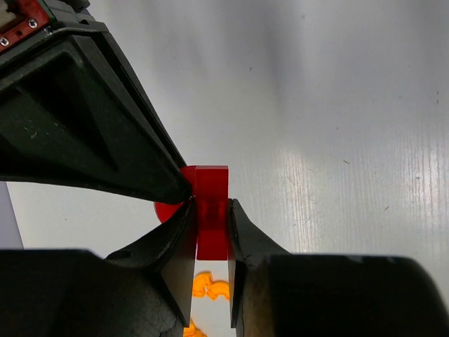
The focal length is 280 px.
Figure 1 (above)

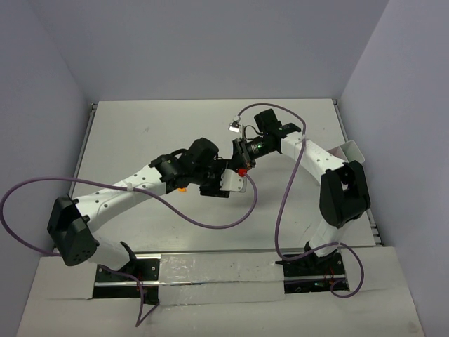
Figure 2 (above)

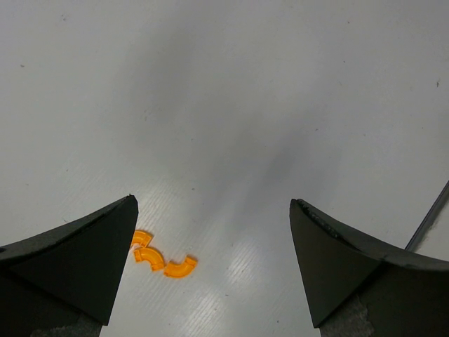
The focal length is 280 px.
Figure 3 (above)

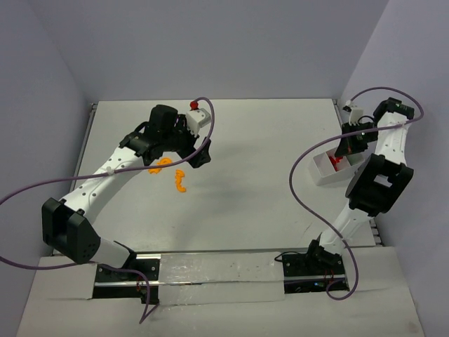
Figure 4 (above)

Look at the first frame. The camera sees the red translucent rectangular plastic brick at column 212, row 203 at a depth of 13.6 cm.
